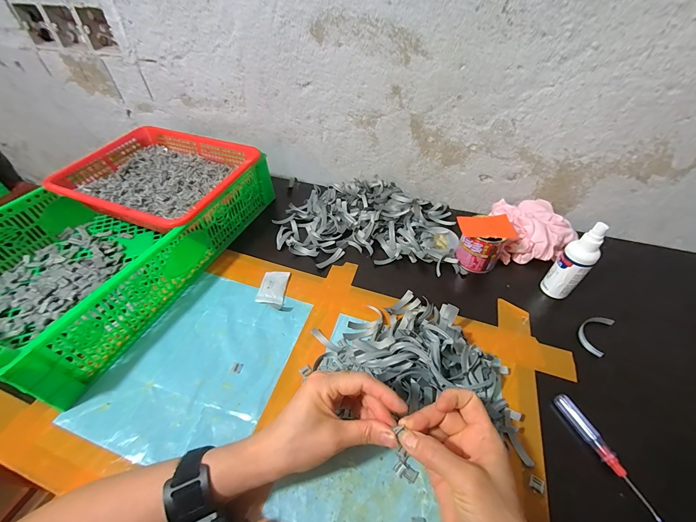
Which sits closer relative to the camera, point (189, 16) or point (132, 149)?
point (189, 16)

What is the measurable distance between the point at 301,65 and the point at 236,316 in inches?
17.15

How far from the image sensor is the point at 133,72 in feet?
2.115

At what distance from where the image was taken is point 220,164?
596 mm

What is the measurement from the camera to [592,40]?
391 millimetres

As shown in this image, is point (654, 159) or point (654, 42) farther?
point (654, 159)

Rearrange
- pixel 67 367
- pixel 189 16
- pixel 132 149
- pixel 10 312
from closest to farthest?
pixel 67 367
pixel 10 312
pixel 189 16
pixel 132 149

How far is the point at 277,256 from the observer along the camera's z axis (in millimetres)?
527

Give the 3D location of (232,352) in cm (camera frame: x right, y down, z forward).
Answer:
(-15.4, 12.2, 40.0)

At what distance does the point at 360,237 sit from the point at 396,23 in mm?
325

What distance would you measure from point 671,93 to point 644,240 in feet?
0.825

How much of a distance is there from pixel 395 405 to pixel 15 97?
1136 mm

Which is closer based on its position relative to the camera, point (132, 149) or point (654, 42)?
point (654, 42)

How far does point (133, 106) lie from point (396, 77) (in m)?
0.625

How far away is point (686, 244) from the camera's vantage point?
0.520 metres

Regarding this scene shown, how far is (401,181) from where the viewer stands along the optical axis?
0.617 metres

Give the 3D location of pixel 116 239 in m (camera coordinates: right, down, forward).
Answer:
(-0.406, -0.037, 0.528)

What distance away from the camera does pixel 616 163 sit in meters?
0.476

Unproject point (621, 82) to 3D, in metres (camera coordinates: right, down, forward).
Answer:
(0.371, -0.242, 0.409)

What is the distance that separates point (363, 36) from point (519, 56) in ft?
0.752

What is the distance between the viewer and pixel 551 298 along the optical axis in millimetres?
464

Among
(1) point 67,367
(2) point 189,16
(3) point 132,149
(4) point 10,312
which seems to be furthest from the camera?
(3) point 132,149

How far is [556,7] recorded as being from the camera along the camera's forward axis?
380 millimetres
